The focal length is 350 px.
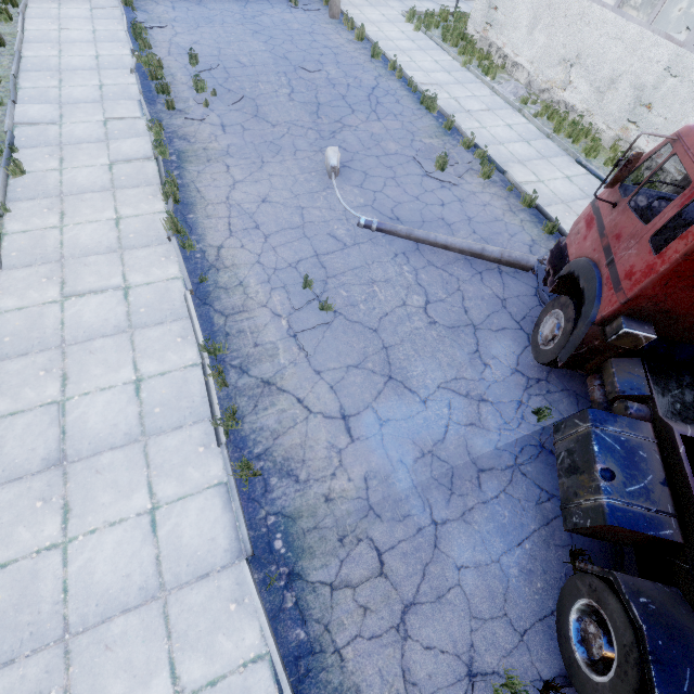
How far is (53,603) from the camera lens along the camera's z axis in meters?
3.98

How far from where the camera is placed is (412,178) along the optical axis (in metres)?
9.38

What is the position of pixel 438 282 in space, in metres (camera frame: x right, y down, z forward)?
(1.96, -1.38, 7.42)

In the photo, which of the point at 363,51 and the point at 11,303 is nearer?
the point at 11,303

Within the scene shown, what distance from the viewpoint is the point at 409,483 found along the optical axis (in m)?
5.15

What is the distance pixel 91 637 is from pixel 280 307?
507 centimetres

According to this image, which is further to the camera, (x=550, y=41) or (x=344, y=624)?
(x=550, y=41)

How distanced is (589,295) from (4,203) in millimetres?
11010

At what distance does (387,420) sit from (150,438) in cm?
358

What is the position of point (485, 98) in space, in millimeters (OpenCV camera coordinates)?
(5043, -9077, 12656)

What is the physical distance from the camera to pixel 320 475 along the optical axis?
506 cm

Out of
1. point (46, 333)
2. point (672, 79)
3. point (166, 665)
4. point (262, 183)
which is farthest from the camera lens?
point (672, 79)

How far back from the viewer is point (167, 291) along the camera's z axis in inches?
255

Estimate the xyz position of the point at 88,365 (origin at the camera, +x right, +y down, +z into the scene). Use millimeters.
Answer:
(-4114, 302, 5520)

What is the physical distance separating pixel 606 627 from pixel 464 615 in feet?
4.96

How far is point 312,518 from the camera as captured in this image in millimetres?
4750

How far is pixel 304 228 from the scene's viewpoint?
7.82 metres

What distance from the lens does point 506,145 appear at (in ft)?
35.9

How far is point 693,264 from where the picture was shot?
388 centimetres

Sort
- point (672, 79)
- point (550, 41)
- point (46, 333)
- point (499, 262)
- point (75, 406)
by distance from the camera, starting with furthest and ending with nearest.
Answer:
point (550, 41) → point (672, 79) → point (499, 262) → point (46, 333) → point (75, 406)

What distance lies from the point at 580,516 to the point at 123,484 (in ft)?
19.1

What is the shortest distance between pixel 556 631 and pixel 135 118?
13.7 m

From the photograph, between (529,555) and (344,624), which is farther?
(529,555)
